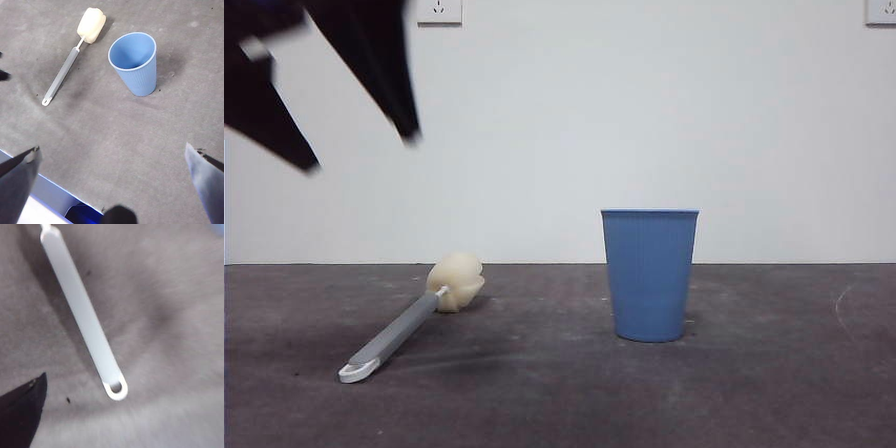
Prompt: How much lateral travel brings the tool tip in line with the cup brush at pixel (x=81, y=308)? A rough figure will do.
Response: 6 centimetres left

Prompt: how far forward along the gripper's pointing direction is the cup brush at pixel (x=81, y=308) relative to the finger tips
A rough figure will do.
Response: 13 centimetres

